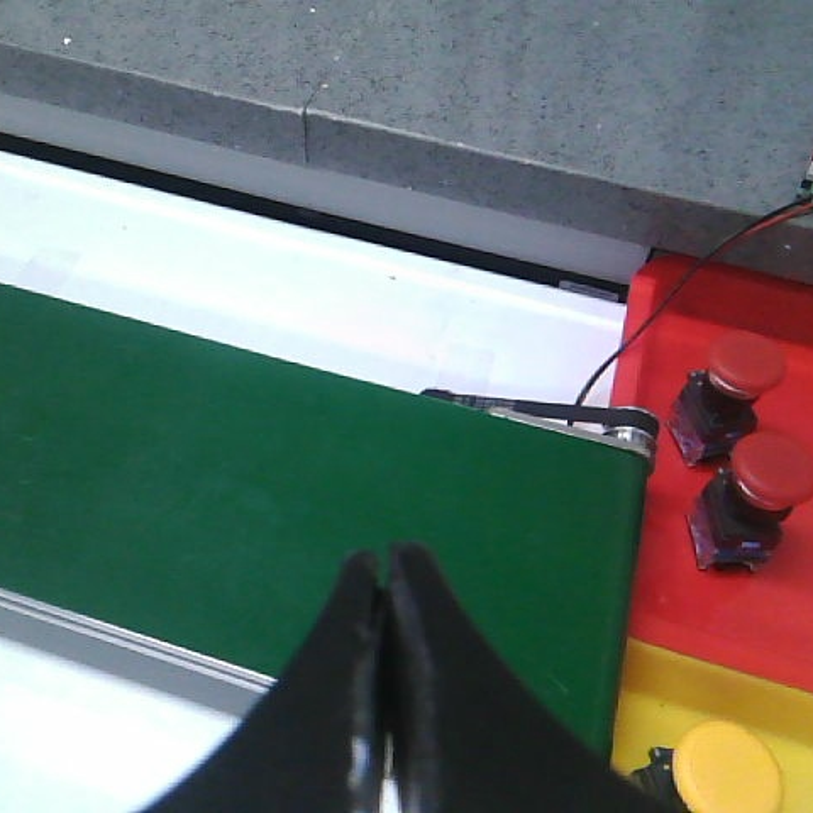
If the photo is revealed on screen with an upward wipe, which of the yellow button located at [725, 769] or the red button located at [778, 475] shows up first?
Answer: The yellow button.
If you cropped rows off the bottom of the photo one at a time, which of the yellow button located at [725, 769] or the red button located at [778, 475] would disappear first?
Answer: The yellow button.
